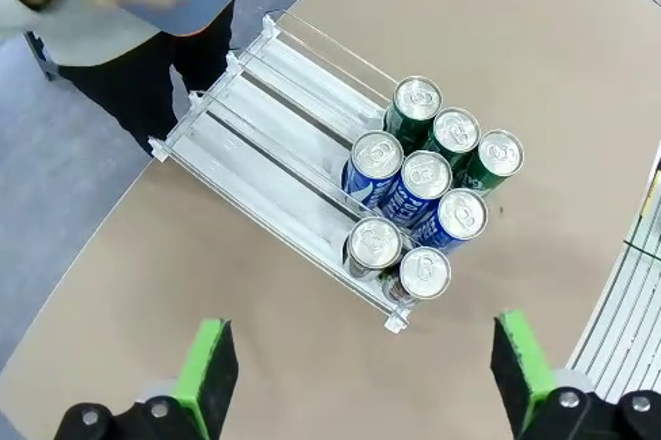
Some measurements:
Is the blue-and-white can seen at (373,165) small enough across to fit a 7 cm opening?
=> Yes
